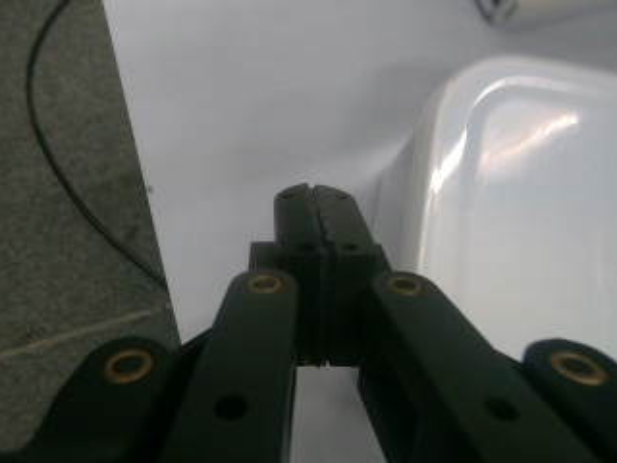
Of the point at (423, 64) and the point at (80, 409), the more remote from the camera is the point at (423, 64).
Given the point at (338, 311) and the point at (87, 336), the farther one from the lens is the point at (87, 336).
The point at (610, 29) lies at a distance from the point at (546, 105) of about 6 centimetres.
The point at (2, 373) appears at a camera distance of 71 centimetres.
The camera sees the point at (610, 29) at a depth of 21 centimetres.
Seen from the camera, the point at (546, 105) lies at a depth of 19 centimetres.
